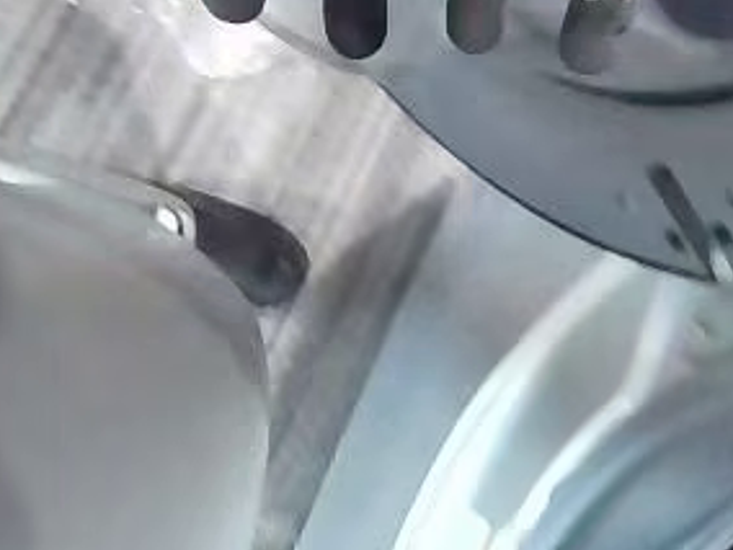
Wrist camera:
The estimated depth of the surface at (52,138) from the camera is 546 mm.
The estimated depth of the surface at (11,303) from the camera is 188 mm.
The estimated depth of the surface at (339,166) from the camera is 581 mm.
